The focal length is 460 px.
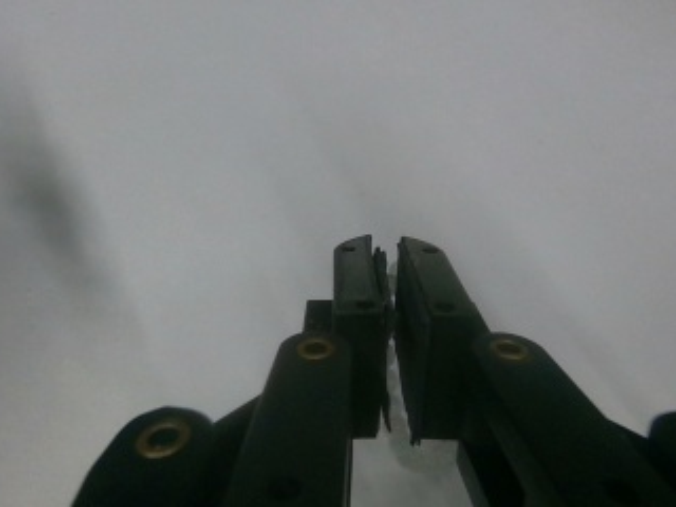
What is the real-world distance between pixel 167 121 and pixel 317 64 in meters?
0.075

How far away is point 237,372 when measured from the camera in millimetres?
152

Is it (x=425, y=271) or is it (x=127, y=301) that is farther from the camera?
(x=127, y=301)

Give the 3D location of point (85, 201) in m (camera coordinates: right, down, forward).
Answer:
(-0.097, -0.020, 0.176)

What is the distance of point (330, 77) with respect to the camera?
214 millimetres

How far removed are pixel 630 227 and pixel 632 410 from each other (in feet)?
0.248

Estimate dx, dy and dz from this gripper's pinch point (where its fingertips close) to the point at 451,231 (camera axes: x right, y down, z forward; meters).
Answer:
(0.035, -0.015, 0.069)

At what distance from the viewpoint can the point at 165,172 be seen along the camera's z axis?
0.185 m

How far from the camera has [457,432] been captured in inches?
3.00

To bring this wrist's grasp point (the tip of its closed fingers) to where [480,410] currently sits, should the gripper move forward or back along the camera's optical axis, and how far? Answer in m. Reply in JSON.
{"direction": "back", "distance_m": 0.046}

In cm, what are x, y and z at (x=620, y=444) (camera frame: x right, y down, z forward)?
(3.2, 2.1, 5.1)

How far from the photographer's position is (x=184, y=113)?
0.199m

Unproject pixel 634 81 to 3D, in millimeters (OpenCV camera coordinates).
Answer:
(149, -86, 228)

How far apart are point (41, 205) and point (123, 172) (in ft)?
0.106

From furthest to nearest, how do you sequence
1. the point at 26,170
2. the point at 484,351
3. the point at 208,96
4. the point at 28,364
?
the point at 208,96, the point at 26,170, the point at 28,364, the point at 484,351

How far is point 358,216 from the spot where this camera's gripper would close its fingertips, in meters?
0.072

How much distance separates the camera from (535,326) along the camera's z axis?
0.544 feet

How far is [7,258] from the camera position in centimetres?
16.4

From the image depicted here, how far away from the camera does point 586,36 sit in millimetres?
240

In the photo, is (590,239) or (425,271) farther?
(590,239)

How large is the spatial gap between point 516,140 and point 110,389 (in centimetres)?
18.9

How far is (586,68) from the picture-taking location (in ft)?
0.752

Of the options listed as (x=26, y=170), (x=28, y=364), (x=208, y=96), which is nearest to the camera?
(x=28, y=364)

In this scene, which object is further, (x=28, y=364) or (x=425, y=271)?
(x=28, y=364)

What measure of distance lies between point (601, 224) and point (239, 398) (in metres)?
0.156

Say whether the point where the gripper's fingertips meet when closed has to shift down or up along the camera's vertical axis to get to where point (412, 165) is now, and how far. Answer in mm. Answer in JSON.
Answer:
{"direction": "up", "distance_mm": 44}

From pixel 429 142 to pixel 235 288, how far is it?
0.343 ft
